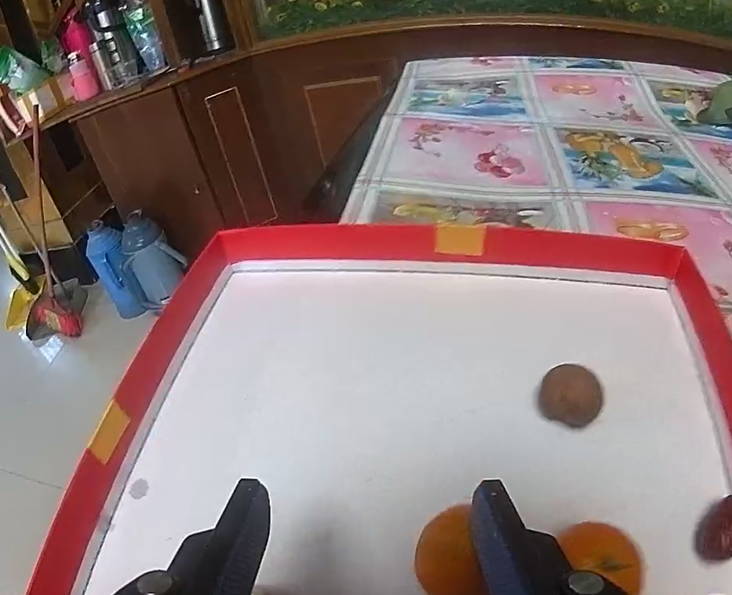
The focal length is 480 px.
### Where along the depth axis is the spot at pixel (246, 541), counting from the camera? Report lengths in cm. Return JSON.
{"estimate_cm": 9.1}

### For this photo, is the spot at pixel (375, 509) or the spot at pixel (434, 262) closer to the camera? Return JSON.
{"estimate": "spot at pixel (375, 509)"}

### what depth is the spot at pixel (129, 341) at
Report lengths in cm. Return JSON.
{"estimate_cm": 153.2}

### what is distance of the spot at pixel (71, 213) to the camera
Report lengths in cm. Return JSON.
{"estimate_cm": 173.6}

### What distance is the spot at pixel (145, 67) from the camera at? Report lengths in cm. Return JSON.
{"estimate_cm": 136.7}

